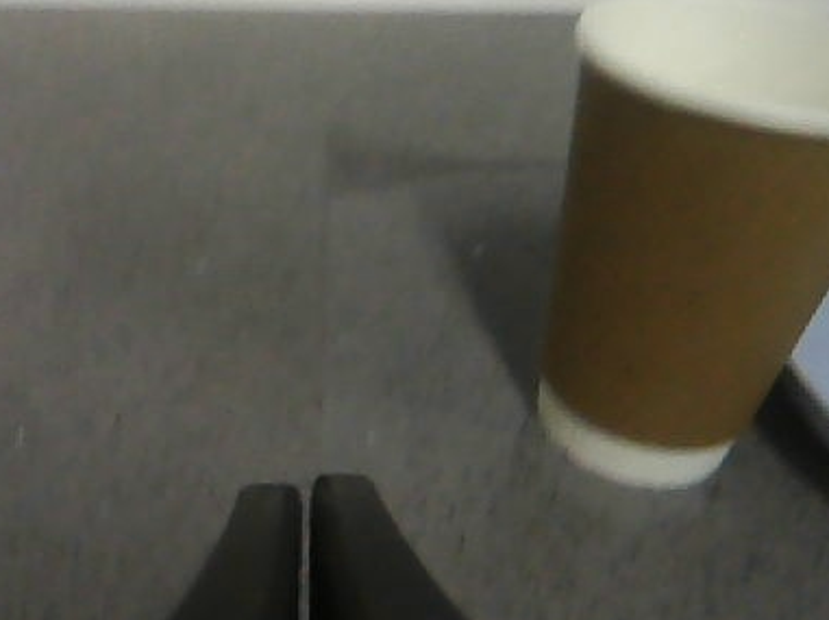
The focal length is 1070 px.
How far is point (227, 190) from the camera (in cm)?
43.4
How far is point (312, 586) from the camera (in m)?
0.107
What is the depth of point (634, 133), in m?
0.257
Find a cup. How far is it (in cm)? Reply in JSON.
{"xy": [749, 118], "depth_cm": 23.3}
